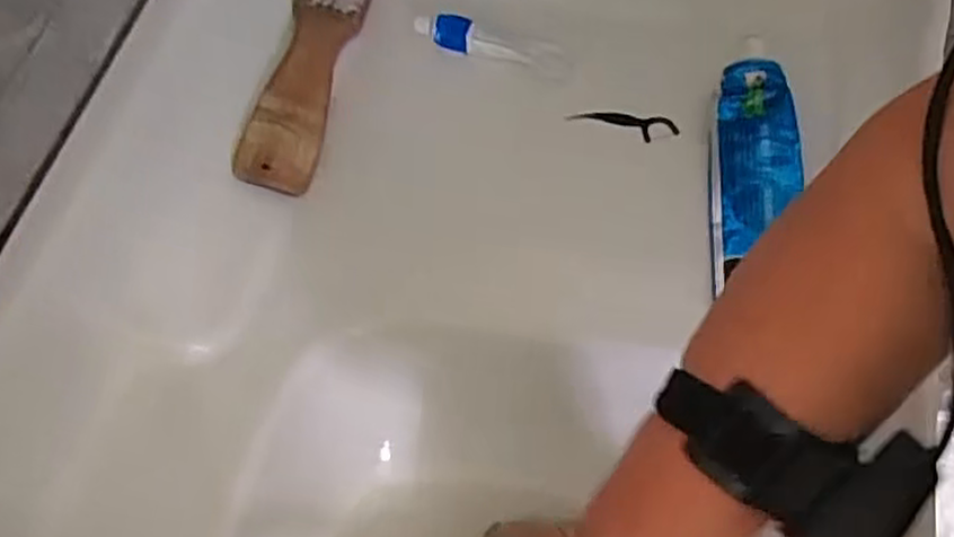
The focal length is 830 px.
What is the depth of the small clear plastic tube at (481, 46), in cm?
54.7
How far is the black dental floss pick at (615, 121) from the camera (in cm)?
53.8
